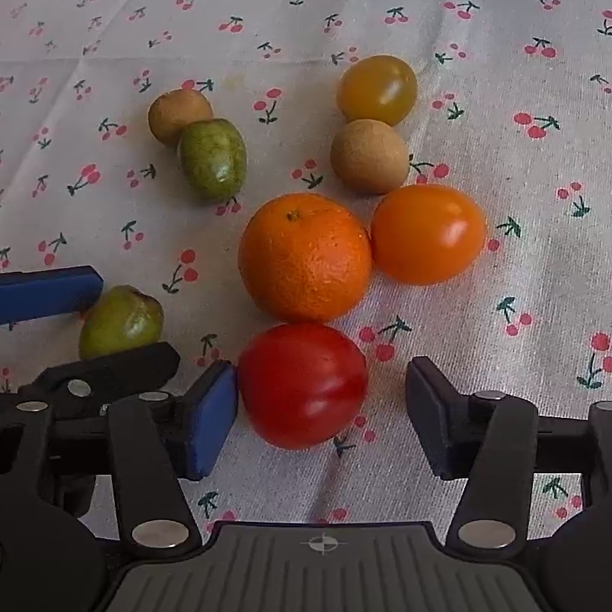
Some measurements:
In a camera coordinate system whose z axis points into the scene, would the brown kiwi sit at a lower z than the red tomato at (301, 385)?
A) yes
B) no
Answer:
B
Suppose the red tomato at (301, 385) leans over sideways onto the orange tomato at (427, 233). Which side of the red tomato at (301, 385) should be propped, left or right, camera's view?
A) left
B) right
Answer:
B
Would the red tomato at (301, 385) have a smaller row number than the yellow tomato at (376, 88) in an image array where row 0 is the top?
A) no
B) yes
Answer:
A
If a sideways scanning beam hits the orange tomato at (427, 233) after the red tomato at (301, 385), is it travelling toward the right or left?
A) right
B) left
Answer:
A
